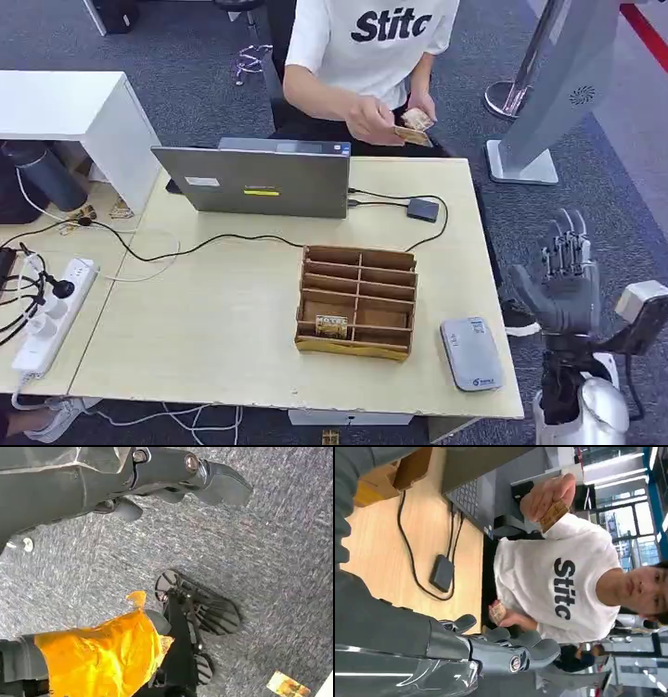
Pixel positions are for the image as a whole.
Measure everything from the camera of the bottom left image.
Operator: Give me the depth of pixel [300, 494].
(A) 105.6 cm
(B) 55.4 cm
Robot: B
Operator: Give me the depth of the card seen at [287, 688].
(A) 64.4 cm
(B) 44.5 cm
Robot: A
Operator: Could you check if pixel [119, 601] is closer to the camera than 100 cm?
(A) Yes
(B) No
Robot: A
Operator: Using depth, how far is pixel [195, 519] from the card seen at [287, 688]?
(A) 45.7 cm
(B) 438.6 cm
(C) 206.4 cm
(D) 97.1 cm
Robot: A
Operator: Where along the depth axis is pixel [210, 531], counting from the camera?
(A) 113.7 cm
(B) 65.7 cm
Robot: B
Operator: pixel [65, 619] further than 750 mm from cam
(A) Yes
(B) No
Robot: A
